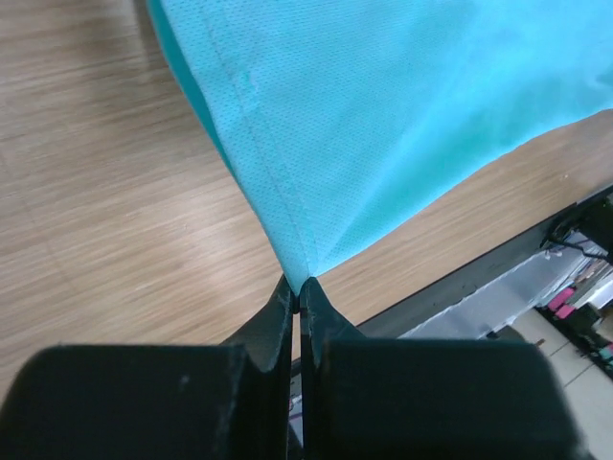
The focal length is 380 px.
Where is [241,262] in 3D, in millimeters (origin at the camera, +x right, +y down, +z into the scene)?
(-41, 19, 234)

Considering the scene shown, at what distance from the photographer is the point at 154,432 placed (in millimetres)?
29

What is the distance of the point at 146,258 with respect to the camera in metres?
0.190

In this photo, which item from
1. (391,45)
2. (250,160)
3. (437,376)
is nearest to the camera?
(437,376)

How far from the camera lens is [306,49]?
14.9 cm

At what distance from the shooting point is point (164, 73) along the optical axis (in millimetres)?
134

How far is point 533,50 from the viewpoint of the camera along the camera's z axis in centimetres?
23.9

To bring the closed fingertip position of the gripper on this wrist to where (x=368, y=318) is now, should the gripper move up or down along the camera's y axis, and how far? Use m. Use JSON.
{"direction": "down", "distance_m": 0.081}

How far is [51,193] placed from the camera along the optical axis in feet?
0.465

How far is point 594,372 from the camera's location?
298.2 centimetres

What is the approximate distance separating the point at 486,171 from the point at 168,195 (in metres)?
0.272

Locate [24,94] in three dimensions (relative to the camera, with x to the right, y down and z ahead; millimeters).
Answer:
(-89, -43, 116)

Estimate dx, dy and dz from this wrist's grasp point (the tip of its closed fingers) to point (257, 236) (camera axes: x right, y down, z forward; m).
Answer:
(-0.027, -0.016, 0.075)

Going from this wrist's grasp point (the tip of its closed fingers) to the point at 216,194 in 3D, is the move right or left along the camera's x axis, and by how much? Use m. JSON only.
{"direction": "left", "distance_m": 0.041}

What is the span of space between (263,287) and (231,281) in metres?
0.033

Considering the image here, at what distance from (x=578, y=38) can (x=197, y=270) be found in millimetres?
295

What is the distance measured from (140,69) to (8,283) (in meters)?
0.109

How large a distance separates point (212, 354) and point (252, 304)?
9.76 inches

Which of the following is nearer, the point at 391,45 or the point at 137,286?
the point at 391,45

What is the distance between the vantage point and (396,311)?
45.9 centimetres

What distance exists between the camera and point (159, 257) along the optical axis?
19.4 centimetres

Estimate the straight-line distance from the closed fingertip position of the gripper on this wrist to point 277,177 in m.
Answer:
0.041

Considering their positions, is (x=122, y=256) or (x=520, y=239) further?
(x=520, y=239)

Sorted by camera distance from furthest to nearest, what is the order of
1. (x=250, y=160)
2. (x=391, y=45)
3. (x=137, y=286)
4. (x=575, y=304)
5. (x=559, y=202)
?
(x=575, y=304) > (x=559, y=202) > (x=137, y=286) > (x=391, y=45) > (x=250, y=160)

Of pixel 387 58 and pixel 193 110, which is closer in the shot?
pixel 193 110

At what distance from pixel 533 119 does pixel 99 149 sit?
0.293 metres

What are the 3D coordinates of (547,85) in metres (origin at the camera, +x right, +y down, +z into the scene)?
(0.175, -0.107, 0.272)
